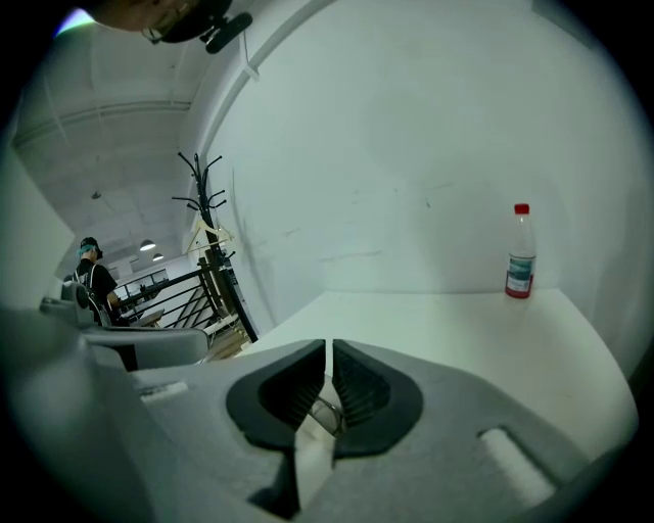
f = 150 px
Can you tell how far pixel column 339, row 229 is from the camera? The camera is 55.3 cm from pixel column 339, row 229.
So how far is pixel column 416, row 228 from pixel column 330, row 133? About 43.4 cm.
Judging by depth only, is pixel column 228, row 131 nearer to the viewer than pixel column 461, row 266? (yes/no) no
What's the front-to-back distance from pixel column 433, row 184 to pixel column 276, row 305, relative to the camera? It's 71.4 cm deeper.
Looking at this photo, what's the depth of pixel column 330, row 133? Around 45.2 cm.
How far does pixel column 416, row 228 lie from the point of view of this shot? It's roughly 39.7 cm from the lens.
